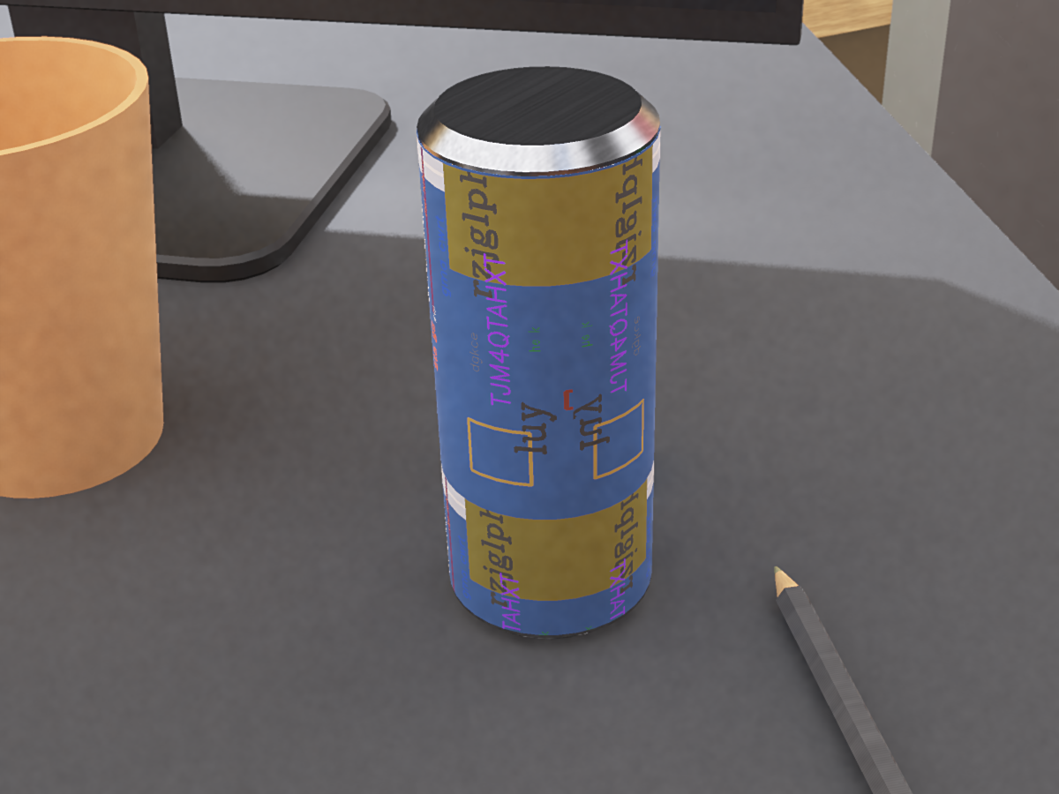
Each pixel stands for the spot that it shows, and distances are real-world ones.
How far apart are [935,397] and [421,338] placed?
168mm

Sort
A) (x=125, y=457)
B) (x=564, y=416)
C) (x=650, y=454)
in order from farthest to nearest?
1. (x=125, y=457)
2. (x=650, y=454)
3. (x=564, y=416)

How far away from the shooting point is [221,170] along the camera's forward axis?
23.72 inches

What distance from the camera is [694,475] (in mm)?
437

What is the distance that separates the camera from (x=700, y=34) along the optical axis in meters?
0.535

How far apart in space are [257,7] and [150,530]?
0.772 ft

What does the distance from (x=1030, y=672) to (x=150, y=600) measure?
0.224 metres

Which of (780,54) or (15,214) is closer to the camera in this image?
(15,214)

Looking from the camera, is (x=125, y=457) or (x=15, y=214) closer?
(x=15, y=214)

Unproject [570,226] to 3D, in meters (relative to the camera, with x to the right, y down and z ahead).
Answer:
(0.009, -0.036, 0.313)

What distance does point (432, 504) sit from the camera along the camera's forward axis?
0.429 metres

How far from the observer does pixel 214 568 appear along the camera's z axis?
16.03 inches

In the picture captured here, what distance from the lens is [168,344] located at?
508mm

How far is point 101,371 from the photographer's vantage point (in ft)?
1.380

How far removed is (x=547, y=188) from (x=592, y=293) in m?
0.028

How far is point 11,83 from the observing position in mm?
443

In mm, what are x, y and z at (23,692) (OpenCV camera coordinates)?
(-124, 73, 369)
